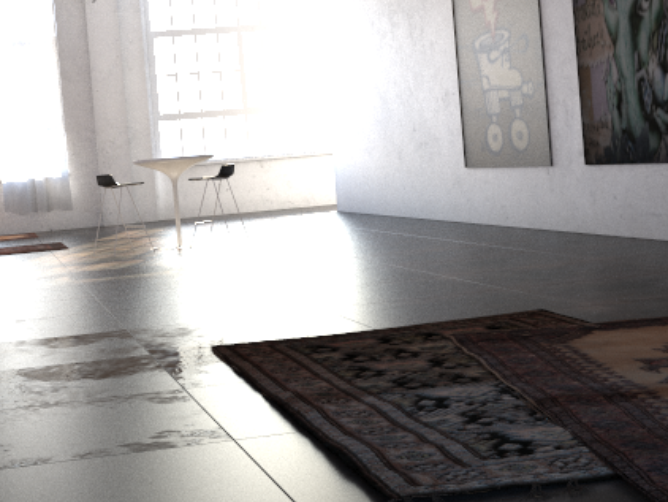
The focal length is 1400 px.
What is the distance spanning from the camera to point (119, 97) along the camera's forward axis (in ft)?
70.8

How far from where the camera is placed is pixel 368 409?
4.66 metres

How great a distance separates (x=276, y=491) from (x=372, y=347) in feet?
7.87

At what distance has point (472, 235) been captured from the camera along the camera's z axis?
42.4 ft

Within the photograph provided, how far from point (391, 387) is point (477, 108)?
9.47m

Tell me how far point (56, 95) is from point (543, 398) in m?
17.8

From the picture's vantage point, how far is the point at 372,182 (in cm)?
1828

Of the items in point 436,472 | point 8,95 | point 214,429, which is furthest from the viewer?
point 8,95

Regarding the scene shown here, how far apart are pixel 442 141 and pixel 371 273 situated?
18.9 ft

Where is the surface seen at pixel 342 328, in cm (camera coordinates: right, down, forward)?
(4, 38, 697)

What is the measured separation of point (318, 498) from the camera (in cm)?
363

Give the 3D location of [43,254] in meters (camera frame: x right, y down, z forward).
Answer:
(-3.22, 0.03, 15.43)

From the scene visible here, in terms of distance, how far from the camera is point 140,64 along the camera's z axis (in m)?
21.8

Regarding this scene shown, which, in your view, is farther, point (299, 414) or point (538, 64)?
point (538, 64)

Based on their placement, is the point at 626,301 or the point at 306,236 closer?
the point at 626,301

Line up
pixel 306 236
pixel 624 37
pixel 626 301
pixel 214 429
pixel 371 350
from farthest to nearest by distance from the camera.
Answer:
pixel 306 236
pixel 624 37
pixel 626 301
pixel 371 350
pixel 214 429

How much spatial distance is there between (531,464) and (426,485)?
1.06 ft

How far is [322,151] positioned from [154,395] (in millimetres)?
17560

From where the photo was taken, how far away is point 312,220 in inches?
708

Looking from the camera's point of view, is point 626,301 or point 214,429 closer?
point 214,429

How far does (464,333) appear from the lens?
6.31 metres

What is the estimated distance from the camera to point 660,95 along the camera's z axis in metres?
10.5

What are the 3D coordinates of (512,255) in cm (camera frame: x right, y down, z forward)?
(131, 3, 1040)
